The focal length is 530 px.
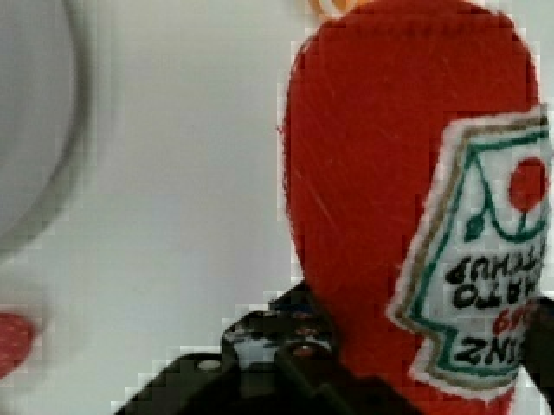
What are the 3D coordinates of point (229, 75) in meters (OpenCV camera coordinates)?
(-0.028, -0.078, 0.316)

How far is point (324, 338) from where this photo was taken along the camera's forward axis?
11.9 cm

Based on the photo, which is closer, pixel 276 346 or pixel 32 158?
pixel 276 346

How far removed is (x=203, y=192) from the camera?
307 millimetres

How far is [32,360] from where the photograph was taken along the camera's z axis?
302mm

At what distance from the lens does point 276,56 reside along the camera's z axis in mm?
317

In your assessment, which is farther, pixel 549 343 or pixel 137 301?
pixel 137 301

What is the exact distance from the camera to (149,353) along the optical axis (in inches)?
11.60

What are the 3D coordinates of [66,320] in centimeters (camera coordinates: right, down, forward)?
(-11.5, 6.2, 30.2)

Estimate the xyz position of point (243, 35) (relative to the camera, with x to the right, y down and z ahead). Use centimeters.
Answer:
(-2.0, -10.3, 31.9)

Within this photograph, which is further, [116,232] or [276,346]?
[116,232]

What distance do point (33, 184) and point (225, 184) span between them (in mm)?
110

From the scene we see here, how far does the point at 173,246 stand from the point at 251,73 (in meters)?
0.110

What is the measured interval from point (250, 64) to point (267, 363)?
9.27 inches

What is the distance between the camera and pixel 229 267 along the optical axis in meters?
0.299

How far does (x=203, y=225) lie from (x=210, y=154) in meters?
0.041

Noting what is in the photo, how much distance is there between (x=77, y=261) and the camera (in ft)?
1.002

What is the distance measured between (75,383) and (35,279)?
0.061 meters

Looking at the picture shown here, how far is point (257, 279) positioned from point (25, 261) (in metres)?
0.131

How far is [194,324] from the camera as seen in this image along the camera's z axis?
295 mm

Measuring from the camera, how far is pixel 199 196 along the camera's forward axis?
0.307m
